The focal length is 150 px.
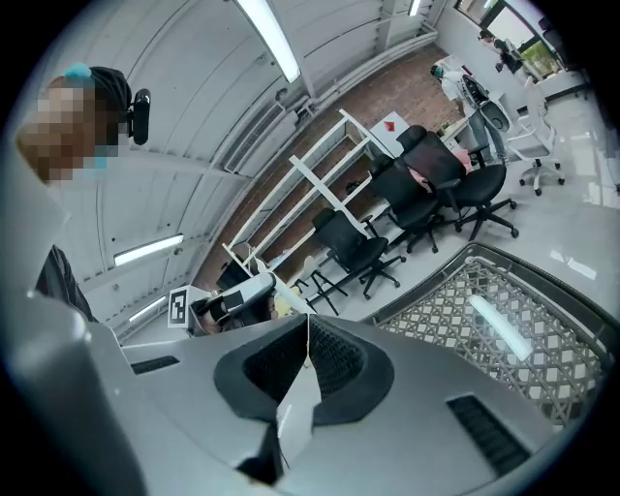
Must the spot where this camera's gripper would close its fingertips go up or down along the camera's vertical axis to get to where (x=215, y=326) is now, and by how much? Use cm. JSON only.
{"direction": "down", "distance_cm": 6.4}

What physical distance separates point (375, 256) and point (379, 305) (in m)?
0.516

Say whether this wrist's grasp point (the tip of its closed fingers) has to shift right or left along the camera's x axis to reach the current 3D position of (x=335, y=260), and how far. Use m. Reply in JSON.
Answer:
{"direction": "right", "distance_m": 0.288}

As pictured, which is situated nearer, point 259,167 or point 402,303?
point 402,303

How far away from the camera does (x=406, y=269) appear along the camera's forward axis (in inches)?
56.56

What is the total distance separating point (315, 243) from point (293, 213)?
34.08 inches

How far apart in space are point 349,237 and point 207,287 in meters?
4.416

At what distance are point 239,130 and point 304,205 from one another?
158.2 cm

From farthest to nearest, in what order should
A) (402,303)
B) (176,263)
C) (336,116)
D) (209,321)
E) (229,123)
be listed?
(176,263)
(336,116)
(229,123)
(402,303)
(209,321)

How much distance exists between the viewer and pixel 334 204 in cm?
194.2

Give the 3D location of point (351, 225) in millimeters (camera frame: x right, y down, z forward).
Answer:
(528, -269, 1839)

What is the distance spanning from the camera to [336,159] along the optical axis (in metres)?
2.343

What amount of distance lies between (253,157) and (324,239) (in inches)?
69.85

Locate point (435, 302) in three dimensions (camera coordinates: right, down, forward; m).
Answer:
(0.362, 0.163, 0.333)

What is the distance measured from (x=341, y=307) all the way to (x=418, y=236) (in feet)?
4.417

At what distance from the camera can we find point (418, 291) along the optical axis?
40.9 centimetres

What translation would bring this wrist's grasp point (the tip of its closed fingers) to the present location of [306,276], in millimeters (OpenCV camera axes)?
(-44, 395, 2029)

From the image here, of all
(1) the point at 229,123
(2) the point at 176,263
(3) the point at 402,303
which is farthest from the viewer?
(2) the point at 176,263

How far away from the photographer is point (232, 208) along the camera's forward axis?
9.624ft

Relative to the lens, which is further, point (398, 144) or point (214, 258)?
point (214, 258)

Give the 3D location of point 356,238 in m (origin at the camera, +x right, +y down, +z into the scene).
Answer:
(0.586, -0.094, 1.827)

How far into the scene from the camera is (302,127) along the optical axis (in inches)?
86.78

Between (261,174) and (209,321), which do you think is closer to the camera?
(209,321)

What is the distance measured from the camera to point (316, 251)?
111.81 inches

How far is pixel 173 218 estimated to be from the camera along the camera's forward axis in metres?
2.045

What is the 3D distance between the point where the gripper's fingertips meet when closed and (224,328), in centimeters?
16.1

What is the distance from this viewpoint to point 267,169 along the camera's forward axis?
263.0 cm
